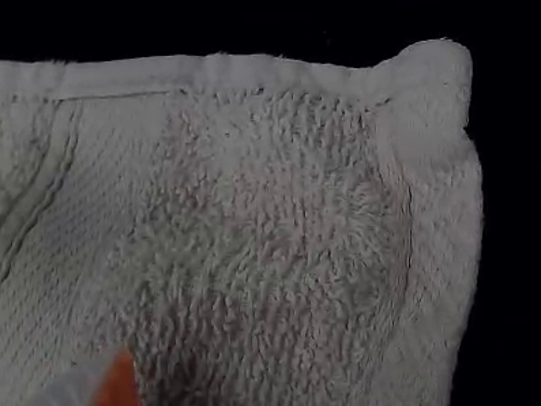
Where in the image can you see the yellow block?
There isn't a yellow block in this view.
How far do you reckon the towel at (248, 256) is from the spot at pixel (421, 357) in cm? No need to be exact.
3 centimeters
